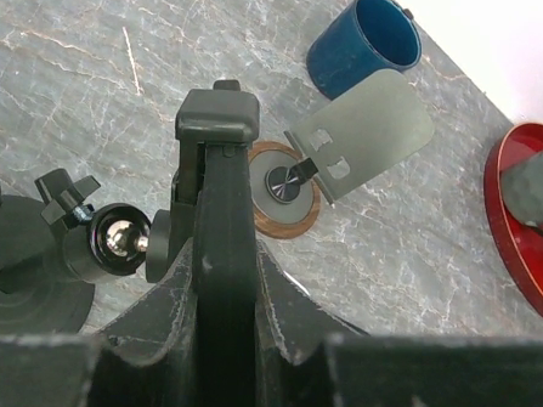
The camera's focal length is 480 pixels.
camera to the point at (412,305) distance pls
Answer:
484 millimeters
For this photo, is the point at (208,134) or the point at (32,13) closer to the camera?
Answer:
the point at (208,134)
Estimate how far the point at (356,100) lies from the point at (79,242) in the physical scene.
Answer:
260 millimeters
